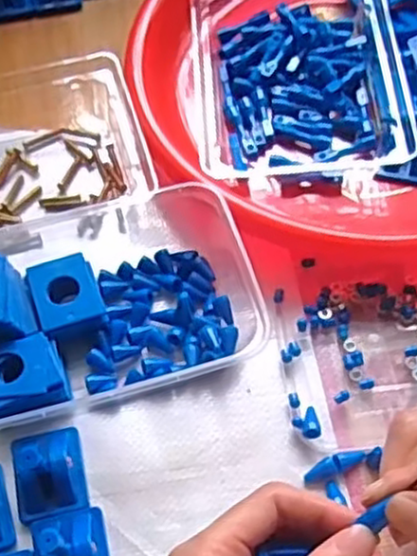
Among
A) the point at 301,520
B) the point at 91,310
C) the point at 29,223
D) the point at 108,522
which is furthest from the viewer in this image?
the point at 29,223

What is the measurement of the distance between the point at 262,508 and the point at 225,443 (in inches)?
3.41

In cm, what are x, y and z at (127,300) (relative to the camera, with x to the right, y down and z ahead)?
(-4.5, 1.4, 40.8)

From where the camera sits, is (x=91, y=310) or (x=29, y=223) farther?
(x=29, y=223)

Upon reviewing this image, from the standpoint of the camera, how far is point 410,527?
0.25m

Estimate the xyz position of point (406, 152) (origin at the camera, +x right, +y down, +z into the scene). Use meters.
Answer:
(0.111, -0.069, 0.419)

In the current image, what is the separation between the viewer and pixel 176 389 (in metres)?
0.38

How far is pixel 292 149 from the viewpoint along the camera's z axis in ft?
1.52

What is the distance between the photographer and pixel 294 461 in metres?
0.35

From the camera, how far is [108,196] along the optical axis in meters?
0.46

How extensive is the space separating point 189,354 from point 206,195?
0.287 feet

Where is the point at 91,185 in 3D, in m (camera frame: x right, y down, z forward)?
(-0.071, -0.055, 0.461)

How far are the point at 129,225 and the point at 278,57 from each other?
0.15 meters

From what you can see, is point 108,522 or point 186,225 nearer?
point 108,522

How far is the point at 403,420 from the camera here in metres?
0.29

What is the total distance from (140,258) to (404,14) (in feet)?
0.83

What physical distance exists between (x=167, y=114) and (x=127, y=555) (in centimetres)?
27.0

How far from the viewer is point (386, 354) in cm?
38.1

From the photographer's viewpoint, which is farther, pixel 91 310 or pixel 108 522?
pixel 91 310

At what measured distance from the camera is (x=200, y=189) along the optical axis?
1.334ft

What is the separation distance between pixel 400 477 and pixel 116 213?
0.25 metres

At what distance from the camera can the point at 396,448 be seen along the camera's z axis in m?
0.28

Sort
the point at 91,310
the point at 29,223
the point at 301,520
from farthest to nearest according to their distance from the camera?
1. the point at 29,223
2. the point at 91,310
3. the point at 301,520
